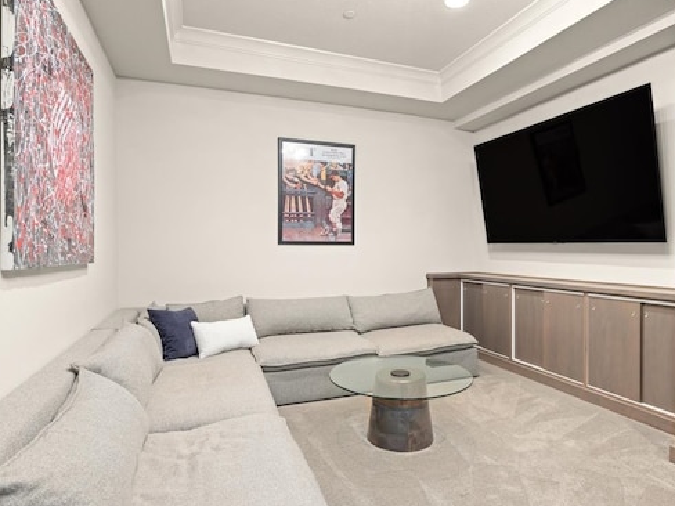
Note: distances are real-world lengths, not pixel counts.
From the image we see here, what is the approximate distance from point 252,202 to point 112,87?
144cm

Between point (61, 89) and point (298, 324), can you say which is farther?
point (298, 324)

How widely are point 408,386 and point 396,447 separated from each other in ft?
1.24

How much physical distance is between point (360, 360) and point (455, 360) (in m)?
1.06

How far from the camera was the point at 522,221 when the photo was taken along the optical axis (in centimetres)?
414

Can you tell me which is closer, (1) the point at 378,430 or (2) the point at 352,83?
(1) the point at 378,430

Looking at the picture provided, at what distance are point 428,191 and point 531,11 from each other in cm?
214

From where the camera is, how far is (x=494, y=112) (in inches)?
171

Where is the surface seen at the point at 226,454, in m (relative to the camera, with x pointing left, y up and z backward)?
(0.42, -0.77, -1.70)

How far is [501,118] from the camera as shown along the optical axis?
4.51 meters

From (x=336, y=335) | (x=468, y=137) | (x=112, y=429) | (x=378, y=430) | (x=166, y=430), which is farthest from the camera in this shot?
(x=468, y=137)

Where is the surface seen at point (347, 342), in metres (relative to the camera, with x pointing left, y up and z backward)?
(-0.10, -0.75, -3.64)

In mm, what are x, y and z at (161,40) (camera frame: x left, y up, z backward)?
(1228, 1494, -3169)

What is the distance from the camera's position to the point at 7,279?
165 centimetres

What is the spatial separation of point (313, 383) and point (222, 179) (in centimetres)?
207

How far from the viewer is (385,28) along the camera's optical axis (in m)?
3.41

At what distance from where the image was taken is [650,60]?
3011 millimetres

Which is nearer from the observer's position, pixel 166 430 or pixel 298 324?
pixel 166 430

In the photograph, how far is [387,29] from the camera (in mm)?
3426

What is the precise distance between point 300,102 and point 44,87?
8.84 feet

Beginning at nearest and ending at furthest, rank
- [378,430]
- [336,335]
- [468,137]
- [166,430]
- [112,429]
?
[112,429], [166,430], [378,430], [336,335], [468,137]

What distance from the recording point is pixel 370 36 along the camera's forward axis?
11.6ft

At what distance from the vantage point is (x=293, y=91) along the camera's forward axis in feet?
13.6
